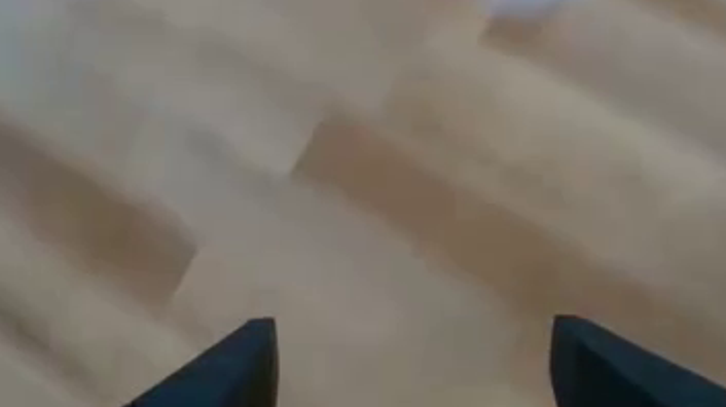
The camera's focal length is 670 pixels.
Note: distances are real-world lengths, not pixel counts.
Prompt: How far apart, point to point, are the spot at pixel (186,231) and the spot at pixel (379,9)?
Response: Roughly 0.133 m in a straight line.

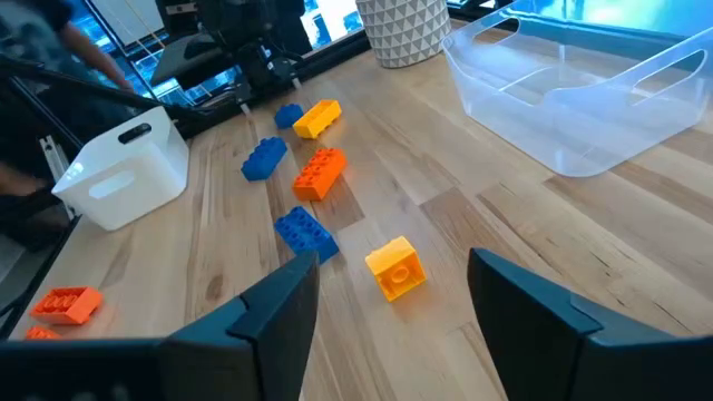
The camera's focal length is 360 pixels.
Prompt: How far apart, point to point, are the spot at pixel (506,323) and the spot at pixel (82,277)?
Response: Roughly 0.518 m in a straight line.

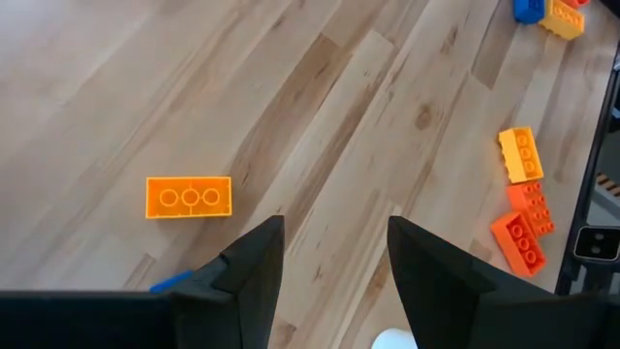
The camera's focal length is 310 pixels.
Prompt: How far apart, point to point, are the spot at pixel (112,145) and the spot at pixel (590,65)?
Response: Roughly 0.645 m in a straight line.

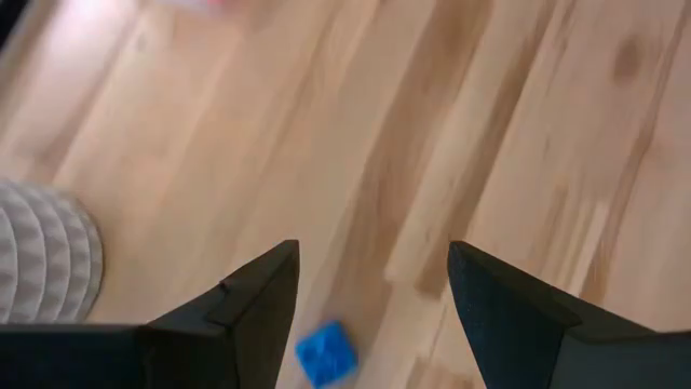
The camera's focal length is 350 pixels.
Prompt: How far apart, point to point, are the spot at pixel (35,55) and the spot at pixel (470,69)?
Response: Roughly 0.348 m in a straight line.

